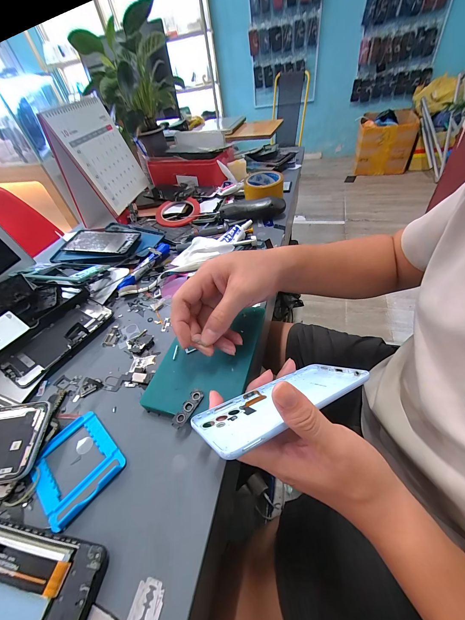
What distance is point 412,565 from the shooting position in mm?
155

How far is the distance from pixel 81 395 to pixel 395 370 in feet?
1.407

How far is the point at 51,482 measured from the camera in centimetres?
22.9

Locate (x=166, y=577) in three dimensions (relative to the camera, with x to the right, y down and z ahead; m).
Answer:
(-0.049, 0.202, 0.175)

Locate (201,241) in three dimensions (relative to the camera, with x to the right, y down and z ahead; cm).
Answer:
(-5.9, -13.2, 47.0)

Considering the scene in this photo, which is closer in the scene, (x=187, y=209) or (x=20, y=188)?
(x=187, y=209)

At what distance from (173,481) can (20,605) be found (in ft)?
0.391

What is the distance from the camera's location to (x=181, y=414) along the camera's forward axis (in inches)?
9.55

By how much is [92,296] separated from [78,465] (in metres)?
0.261

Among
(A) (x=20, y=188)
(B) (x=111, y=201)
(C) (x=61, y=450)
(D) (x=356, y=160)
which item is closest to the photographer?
(C) (x=61, y=450)

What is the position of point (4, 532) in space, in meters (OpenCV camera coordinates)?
(-0.188, 0.184, 0.197)

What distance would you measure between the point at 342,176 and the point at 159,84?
220.6cm

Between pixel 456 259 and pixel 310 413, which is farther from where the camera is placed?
pixel 456 259

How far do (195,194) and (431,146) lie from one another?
2453 millimetres

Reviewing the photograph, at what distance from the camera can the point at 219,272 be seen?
25.2cm

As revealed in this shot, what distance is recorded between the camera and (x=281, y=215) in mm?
535

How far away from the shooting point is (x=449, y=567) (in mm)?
151

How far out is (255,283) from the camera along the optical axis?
24.5cm

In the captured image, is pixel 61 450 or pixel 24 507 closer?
pixel 24 507

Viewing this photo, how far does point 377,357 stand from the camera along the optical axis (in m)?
0.476

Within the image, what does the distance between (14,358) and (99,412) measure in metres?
0.164

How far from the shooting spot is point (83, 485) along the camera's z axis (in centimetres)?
22.2

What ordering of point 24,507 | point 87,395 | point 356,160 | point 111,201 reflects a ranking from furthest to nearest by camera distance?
point 356,160, point 111,201, point 87,395, point 24,507
